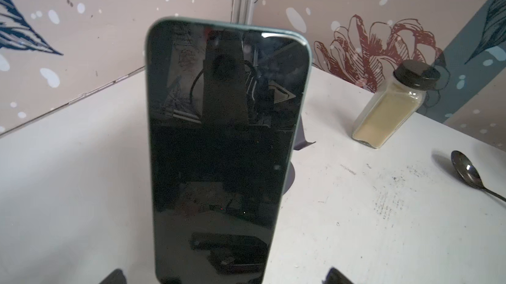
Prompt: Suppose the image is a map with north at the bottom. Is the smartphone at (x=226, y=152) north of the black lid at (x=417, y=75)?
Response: yes

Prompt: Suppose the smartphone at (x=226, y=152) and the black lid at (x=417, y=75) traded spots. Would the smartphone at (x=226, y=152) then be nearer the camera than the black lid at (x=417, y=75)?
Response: no

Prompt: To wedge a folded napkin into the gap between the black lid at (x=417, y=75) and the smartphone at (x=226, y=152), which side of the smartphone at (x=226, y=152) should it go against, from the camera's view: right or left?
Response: right

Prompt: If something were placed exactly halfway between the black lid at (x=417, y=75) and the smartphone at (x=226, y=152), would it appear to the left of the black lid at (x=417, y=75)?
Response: yes

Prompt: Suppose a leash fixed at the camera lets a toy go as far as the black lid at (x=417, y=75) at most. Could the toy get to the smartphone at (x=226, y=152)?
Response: yes

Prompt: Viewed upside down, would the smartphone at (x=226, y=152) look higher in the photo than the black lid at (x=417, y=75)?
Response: yes

